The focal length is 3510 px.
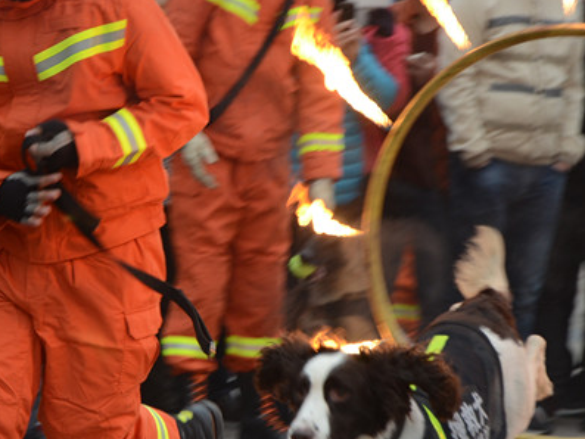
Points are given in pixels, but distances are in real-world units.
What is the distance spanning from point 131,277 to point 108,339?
20 centimetres

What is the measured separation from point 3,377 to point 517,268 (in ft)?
5.95

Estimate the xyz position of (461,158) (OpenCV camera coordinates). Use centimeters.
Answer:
(49, -18, 1012)

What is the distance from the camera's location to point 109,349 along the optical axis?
9.18m

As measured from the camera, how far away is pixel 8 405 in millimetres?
8803

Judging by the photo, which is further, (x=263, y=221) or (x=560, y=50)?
(x=263, y=221)

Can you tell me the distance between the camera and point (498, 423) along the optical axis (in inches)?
352

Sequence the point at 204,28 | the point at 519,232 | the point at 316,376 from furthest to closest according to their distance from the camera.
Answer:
the point at 204,28 > the point at 519,232 > the point at 316,376

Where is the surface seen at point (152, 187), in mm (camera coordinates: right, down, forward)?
(-377, -85, 9472)

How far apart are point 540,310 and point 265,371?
7.62 feet

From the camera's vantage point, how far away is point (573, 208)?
34.7 feet

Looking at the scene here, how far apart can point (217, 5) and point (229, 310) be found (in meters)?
1.26

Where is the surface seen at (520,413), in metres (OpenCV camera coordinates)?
(0.60, 0.51, 9.19)

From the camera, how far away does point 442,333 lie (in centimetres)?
905

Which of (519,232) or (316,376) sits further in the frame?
(519,232)

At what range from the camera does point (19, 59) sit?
29.6ft

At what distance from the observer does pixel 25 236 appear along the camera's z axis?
907cm

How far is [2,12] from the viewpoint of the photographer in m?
9.09

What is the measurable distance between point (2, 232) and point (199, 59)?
15.1ft

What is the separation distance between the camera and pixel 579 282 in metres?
10.6

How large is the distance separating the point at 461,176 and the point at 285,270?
3.83m

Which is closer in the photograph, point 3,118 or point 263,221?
point 3,118

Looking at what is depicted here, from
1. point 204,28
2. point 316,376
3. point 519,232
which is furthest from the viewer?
point 204,28
